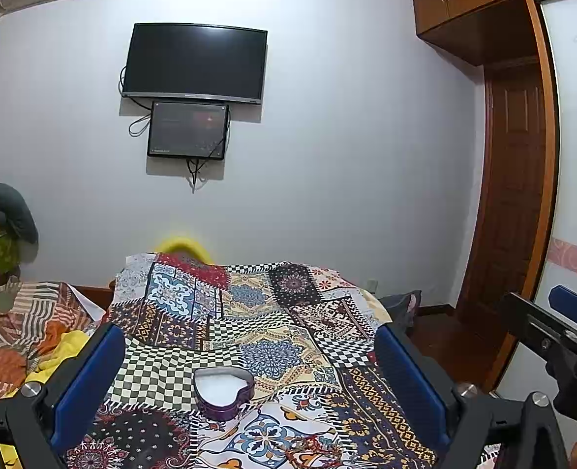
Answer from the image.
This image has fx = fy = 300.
sensor-to-point <208, 177> distance: 155 cm
closest between point <320, 278> and point <154, 144>: point <320, 278>
measured depth of point <72, 121>: 126 cm
point <82, 281> depth: 146 cm
depth of point <484, 297>: 185 cm
Distance (point <154, 144>, point <320, 278>): 105 cm
point <415, 109> z distance from camera: 179 cm
